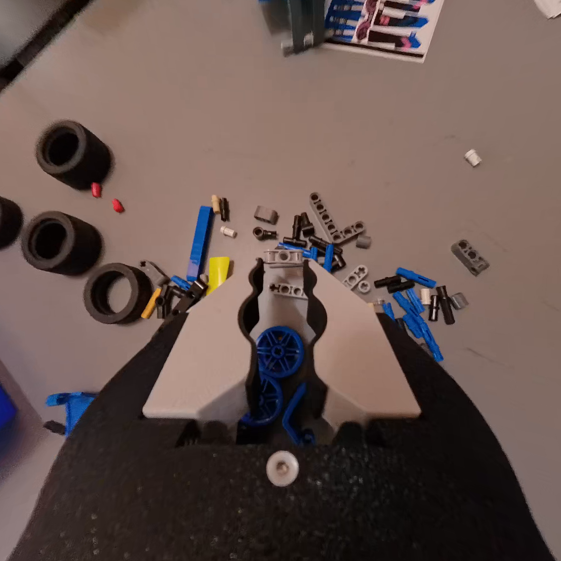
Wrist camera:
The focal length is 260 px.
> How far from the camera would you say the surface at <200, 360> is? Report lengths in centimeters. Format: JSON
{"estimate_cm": 7.7}
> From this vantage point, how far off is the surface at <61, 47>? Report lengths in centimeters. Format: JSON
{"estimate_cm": 23.8}
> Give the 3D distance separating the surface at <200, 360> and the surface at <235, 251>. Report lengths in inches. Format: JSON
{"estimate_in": 4.7}
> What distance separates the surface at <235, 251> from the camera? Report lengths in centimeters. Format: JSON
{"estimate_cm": 18.8}
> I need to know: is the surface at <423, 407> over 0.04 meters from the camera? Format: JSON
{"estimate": true}
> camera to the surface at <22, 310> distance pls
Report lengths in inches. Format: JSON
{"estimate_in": 8.0}
